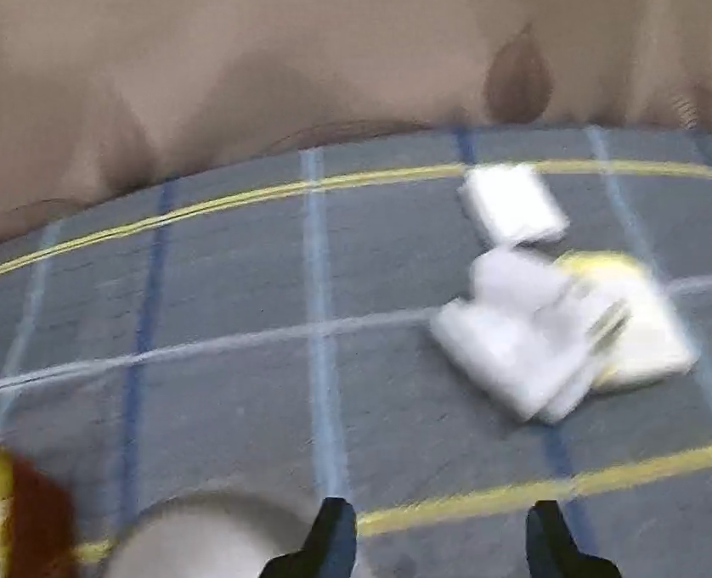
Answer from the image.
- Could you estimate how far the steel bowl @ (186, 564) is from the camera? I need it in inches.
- 6.3in
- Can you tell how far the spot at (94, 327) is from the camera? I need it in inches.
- 11.7in
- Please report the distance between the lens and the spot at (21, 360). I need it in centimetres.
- 28.8cm
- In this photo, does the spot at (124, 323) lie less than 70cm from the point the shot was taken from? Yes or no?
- yes
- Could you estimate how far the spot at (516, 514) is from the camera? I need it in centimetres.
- 19.8cm
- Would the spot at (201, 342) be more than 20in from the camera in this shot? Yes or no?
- no
